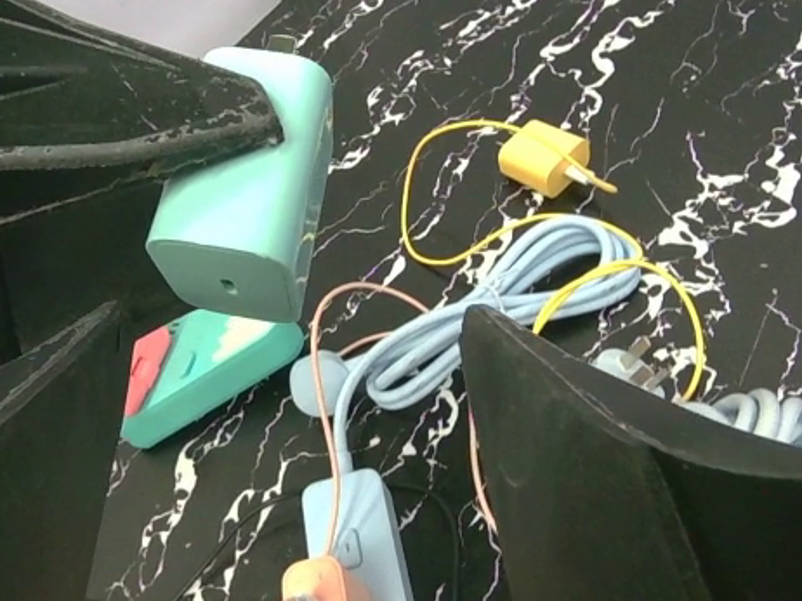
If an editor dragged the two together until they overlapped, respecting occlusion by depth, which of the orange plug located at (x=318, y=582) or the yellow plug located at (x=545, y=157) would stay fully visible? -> the orange plug
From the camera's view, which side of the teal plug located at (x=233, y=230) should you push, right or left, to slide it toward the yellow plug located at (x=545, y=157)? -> left
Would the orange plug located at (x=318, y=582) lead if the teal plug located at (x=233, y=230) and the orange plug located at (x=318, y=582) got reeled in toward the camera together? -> no
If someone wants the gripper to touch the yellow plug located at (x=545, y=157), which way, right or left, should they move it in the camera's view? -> right
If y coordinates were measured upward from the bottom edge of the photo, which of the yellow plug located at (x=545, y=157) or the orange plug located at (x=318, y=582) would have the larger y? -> the yellow plug
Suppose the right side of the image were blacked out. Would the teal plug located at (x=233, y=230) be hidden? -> no
